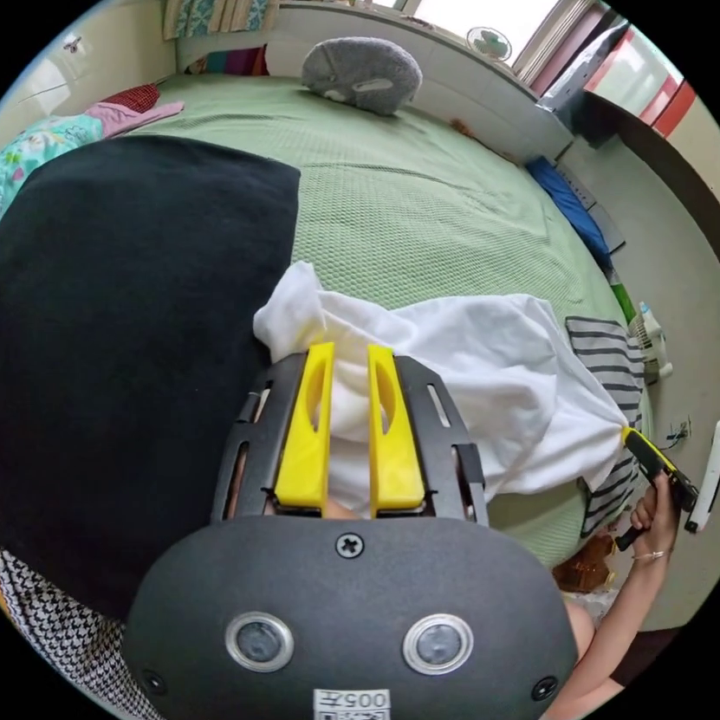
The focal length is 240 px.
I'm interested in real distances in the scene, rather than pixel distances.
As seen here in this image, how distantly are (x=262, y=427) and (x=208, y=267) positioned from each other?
12.2cm

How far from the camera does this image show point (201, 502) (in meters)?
0.101

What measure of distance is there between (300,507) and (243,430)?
0.108 feet

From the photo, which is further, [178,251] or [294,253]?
[294,253]

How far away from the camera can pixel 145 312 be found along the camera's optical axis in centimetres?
10.6

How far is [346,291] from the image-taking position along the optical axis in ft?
0.857

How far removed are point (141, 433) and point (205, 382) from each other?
47 mm

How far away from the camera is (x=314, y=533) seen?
4.8 cm

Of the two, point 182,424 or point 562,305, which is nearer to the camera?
point 182,424

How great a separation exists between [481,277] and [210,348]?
385 millimetres

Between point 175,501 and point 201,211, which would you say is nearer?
point 175,501

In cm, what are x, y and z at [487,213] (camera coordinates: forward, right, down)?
(47.3, 30.4, -34.6)

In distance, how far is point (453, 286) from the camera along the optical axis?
327 millimetres

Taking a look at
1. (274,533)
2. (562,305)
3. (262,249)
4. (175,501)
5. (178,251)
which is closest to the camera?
(274,533)

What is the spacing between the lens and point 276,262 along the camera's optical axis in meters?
0.168

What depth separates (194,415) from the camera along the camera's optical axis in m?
0.114

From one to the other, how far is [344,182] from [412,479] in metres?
0.425

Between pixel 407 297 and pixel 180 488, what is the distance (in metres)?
0.285

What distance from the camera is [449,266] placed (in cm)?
33.5

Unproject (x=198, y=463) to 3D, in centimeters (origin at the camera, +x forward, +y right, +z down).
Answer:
(10.8, -8.7, 5.6)

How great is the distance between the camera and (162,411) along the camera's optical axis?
10.3cm

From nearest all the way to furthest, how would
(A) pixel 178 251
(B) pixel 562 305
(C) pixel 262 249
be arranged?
1. (A) pixel 178 251
2. (C) pixel 262 249
3. (B) pixel 562 305

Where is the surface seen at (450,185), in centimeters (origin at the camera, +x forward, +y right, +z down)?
(48.0, 22.3, -42.1)
